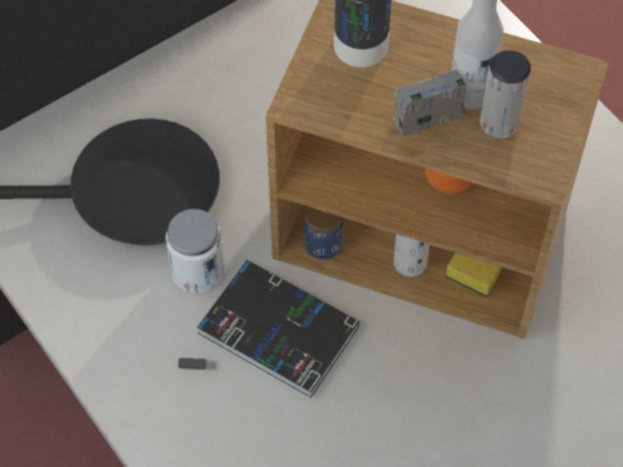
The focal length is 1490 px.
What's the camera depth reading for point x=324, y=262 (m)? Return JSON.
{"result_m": 2.35}
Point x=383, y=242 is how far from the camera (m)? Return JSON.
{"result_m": 2.37}
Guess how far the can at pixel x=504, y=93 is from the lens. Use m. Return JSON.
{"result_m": 1.91}
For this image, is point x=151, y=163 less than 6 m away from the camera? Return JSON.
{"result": true}
